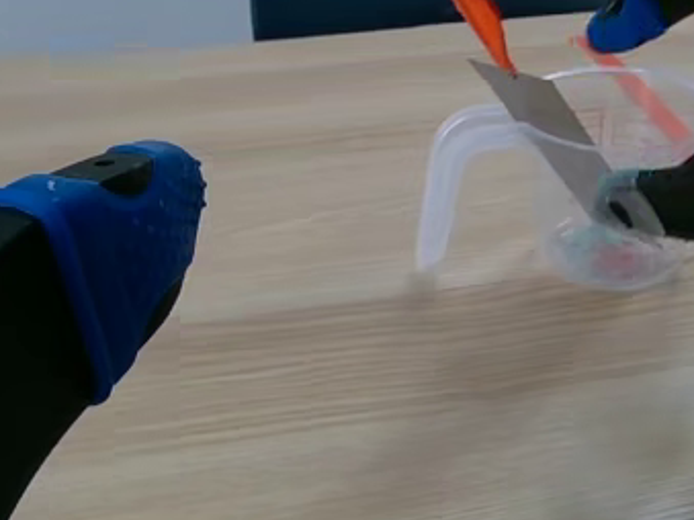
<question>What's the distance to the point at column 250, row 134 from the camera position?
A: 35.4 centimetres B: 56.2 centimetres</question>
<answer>B</answer>
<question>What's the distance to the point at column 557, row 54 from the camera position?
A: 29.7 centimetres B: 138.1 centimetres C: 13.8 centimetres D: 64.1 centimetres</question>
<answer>D</answer>
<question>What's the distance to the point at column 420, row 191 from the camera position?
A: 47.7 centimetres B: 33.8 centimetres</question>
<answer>A</answer>
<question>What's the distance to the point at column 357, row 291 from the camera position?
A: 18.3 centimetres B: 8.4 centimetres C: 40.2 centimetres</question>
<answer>C</answer>
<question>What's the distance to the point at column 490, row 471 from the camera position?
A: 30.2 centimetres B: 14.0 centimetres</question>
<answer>A</answer>
